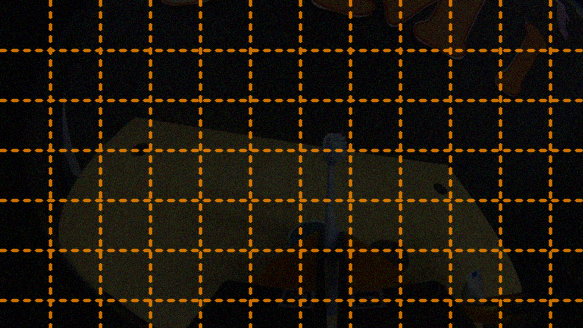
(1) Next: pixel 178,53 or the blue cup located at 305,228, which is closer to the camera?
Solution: the blue cup located at 305,228
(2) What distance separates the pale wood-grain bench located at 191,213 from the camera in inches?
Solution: approx. 14.3 inches
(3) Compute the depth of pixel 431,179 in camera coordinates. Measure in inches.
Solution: approx. 22.5 inches
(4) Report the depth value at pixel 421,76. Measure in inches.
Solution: approx. 14.5 inches
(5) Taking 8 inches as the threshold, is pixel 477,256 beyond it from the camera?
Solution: yes
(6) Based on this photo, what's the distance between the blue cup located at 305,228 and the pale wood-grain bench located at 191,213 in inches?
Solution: approx. 9.0 inches
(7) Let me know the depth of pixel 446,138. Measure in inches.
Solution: approx. 20.4 inches
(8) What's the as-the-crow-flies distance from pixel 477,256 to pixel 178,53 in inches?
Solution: approx. 37.8 inches
